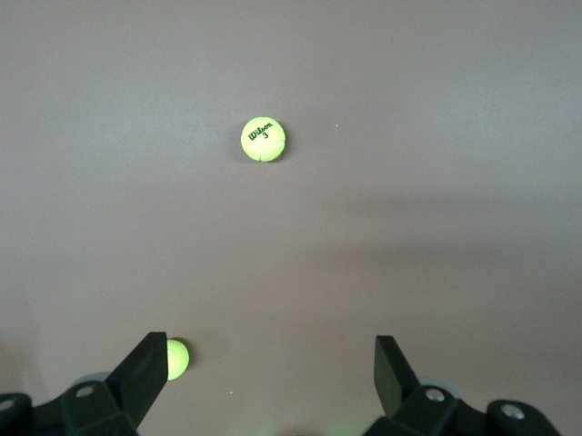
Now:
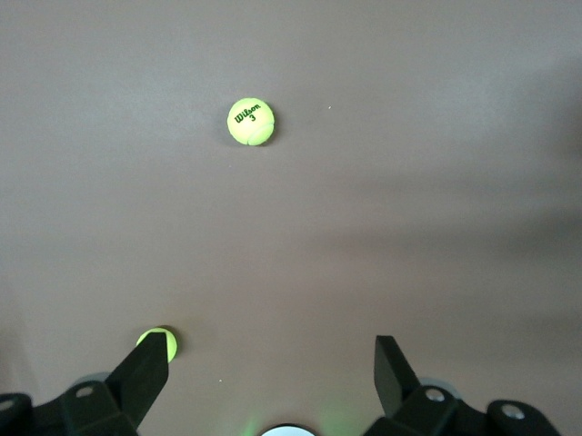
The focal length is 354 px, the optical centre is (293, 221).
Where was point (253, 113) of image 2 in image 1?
[266, 131]
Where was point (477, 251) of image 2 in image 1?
[481, 261]
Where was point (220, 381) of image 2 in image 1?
[231, 392]
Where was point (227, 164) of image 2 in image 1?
[240, 180]
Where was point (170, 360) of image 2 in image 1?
[182, 371]
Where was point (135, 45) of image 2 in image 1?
[154, 69]
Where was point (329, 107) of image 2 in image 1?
[337, 125]
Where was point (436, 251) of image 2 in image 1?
[441, 261]
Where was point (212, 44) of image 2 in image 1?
[226, 67]
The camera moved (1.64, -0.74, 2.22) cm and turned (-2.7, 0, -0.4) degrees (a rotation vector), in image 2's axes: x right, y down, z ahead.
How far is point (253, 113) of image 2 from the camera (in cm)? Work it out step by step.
Same point in image 1: (266, 131)
Lens distortion: small
Without the rotation = (266, 131) rotated by (2.7, 0, 0.4) degrees = (266, 113)
Shift in x = 266 - 253 = 13 px
Pixels from centre = 266 - 293 = -27 px
Depth = (focal length · move right - pixels from centre · move ahead) / shift = (354 · 1.64 - (-27) · 2.22) / 13 = (580.56 - (-59.94)) / 13 = 640.5 / 13 = 49.3 cm
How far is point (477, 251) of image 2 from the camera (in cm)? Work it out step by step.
Same point in image 1: (481, 261)
Lens distortion: small
Without the rotation = (481, 261) rotated by (2.7, 0, 0.4) degrees = (480, 245)
Shift in y = 245 - 251 = -6 px, too small to triangulate
Estimated depth ≈ 60.4 cm
